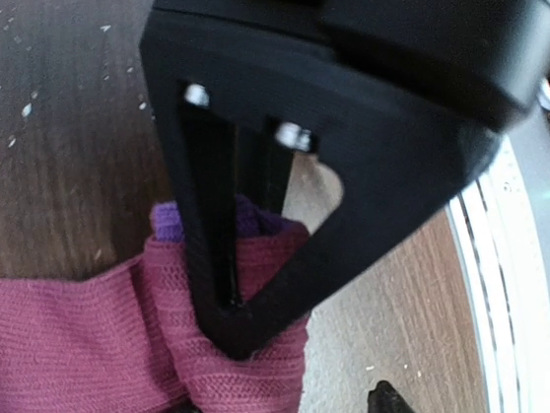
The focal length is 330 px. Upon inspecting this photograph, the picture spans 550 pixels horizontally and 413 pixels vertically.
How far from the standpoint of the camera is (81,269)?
8.7cm

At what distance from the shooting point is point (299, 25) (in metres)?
0.038

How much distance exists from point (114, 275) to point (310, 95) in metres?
0.077

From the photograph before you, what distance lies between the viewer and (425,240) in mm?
155

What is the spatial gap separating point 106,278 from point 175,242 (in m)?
0.024

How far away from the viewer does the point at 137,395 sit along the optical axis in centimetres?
8.3

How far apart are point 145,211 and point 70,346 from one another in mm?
49

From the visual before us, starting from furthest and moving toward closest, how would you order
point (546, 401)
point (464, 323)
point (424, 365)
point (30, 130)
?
point (546, 401), point (464, 323), point (424, 365), point (30, 130)

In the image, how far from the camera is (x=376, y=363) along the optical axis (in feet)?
0.408

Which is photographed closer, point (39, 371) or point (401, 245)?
point (39, 371)

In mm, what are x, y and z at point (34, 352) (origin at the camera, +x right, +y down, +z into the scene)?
(-73, 42, 75)

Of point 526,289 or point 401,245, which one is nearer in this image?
point 401,245

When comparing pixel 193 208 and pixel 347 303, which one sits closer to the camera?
pixel 193 208

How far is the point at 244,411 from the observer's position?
7.6 cm

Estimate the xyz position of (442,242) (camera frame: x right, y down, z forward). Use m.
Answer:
(0.089, 0.019, 0.161)

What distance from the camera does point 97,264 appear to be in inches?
3.52

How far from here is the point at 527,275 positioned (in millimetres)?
202

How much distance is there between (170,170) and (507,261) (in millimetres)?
226

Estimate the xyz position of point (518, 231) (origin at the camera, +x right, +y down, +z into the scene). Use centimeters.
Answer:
(18.8, 1.7, 20.7)

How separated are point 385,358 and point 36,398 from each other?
0.436 feet

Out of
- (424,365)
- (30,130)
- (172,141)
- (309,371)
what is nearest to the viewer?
(172,141)

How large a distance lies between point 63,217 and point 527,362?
0.983 feet

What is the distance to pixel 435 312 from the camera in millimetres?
147
